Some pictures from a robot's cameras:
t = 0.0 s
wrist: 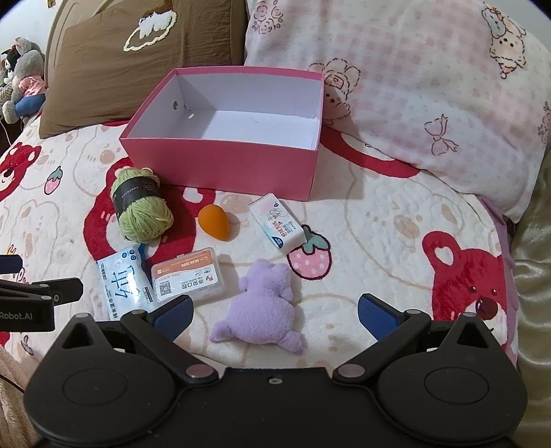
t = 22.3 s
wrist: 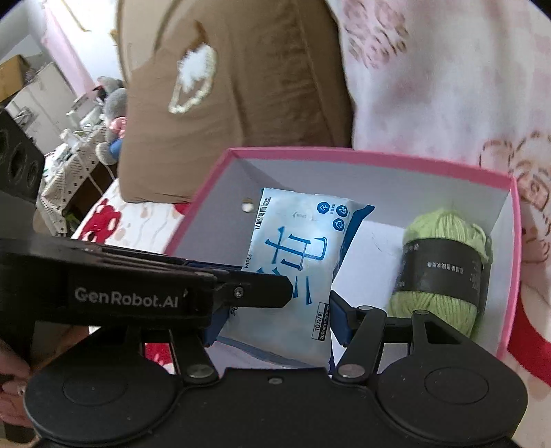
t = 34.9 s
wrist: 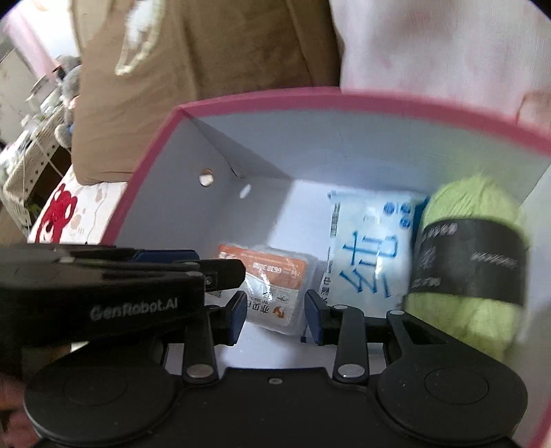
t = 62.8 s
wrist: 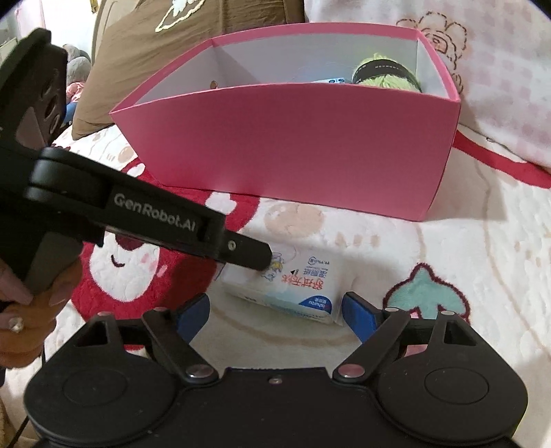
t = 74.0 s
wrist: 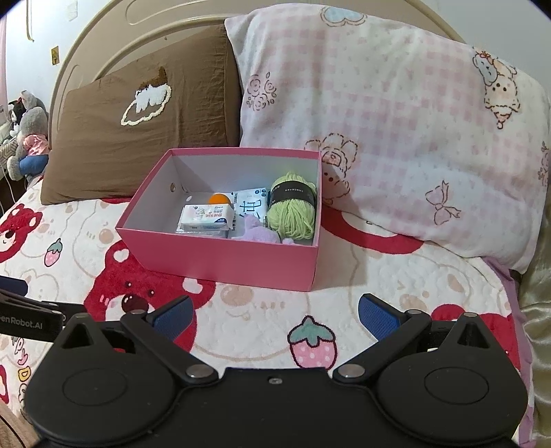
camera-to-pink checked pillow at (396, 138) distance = 0.360 m
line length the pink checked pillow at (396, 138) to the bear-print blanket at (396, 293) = 0.245 m
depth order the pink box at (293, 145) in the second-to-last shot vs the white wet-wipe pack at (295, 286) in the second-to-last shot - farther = the pink box
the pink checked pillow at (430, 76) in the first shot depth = 0.298 m
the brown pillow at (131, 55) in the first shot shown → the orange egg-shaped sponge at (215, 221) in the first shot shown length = 0.437 m
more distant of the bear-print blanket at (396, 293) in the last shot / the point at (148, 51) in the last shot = the point at (148, 51) in the last shot
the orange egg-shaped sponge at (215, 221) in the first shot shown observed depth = 0.335 m
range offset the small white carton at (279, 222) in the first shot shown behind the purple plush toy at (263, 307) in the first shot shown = 0.069 m
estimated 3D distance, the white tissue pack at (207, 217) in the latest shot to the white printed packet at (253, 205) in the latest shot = 0.088 m
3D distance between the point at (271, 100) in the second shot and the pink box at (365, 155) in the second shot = 0.117 m
